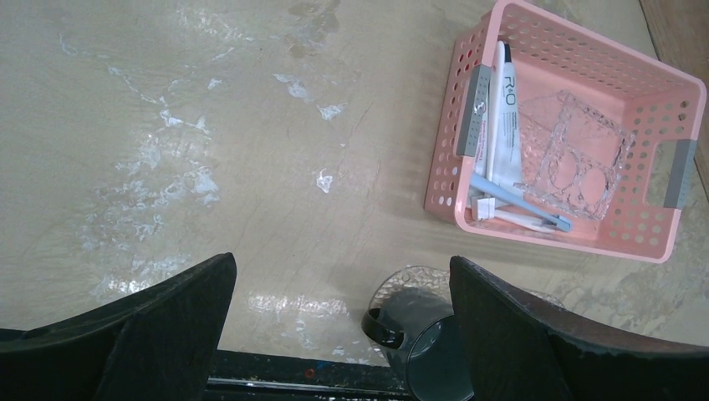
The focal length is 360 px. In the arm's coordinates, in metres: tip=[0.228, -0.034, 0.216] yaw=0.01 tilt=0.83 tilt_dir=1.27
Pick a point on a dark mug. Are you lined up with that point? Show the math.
Dark mug: at (412, 326)
Spot straight below the gripper: (281, 214)
Offset right in the image ≈ 0.104 m
Offset up in the image ≈ -0.095 m
Image right, in the arm's axes = (cos(yaw), sin(yaw)) = (cos(0.01), sin(0.01)) = (1.000, 0.010)
Image up, in the arm's axes = (-sin(yaw), cos(yaw)) = (-0.010, 1.000)
Move = offset right × image right + offset up × image up = 0.104 × (1.000, 0.010) + (-0.095) × (-0.010, 1.000) = (0.105, -0.094) m
Target = tip + move = (0.228, -0.034) + (0.105, -0.094) = (0.333, -0.128) m
Distance to move = √(0.105² + (-0.094)²) = 0.141 m
Lined up (within 0.02 m)? 0.141 ≥ 0.02, so no
